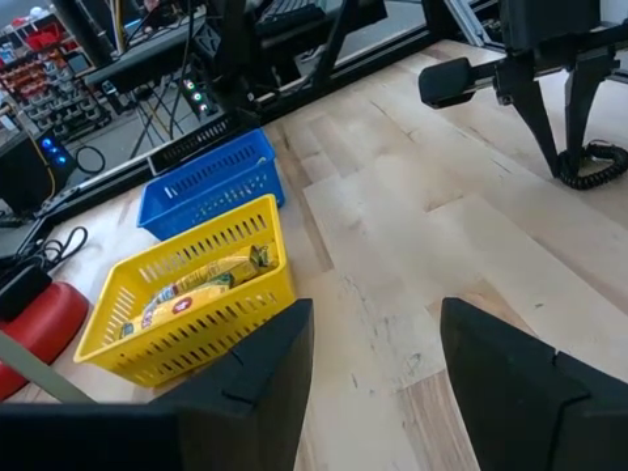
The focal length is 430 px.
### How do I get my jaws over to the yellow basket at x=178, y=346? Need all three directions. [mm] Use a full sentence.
The move that takes the tool tip to the yellow basket at x=178, y=346, in its own frame, is 122 mm to the left, 112 mm down and 150 mm forward.

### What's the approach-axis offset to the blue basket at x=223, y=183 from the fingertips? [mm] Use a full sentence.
The along-axis distance from the fingertips to the blue basket at x=223, y=183 works out to 311 mm.

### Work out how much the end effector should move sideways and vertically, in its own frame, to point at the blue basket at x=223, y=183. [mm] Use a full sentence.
The sideways and vertical offset from the gripper's axis to the blue basket at x=223, y=183 is 127 mm to the left and 34 mm down.

